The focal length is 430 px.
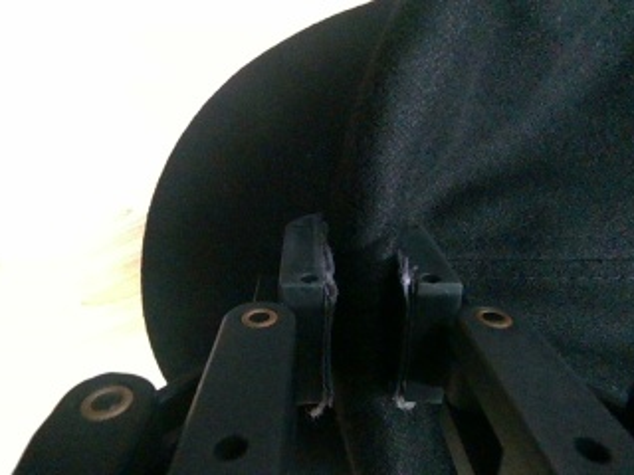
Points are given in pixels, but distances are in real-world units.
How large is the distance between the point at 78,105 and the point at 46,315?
0.494 feet

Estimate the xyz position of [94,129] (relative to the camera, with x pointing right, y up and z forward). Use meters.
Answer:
(-0.163, 0.079, 0.312)

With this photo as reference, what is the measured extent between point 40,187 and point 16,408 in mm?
149

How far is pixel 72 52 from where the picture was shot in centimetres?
30.6

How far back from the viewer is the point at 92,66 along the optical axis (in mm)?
311

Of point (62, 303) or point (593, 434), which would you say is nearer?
point (593, 434)

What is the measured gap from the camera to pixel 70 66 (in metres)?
0.30

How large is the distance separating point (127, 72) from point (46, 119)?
0.07 m

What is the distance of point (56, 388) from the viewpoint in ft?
0.94

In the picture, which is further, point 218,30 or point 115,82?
point 218,30

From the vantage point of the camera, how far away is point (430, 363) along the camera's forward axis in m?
0.08

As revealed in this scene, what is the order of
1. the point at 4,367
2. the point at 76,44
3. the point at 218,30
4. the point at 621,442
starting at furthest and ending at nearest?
the point at 218,30 → the point at 76,44 → the point at 4,367 → the point at 621,442

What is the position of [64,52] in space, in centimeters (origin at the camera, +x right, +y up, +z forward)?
(-18.1, 13.3, 30.3)

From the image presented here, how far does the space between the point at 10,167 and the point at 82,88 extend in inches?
2.93

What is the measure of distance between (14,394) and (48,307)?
2.31 inches

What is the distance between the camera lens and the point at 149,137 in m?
0.33

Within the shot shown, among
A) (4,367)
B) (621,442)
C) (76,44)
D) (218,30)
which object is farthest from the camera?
(218,30)

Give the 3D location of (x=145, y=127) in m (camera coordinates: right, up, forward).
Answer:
(-0.131, 0.084, 0.325)

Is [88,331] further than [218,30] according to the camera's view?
No

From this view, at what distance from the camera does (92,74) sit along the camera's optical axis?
31.1 centimetres

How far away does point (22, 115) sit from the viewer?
29.3 cm

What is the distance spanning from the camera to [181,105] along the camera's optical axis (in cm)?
33.6
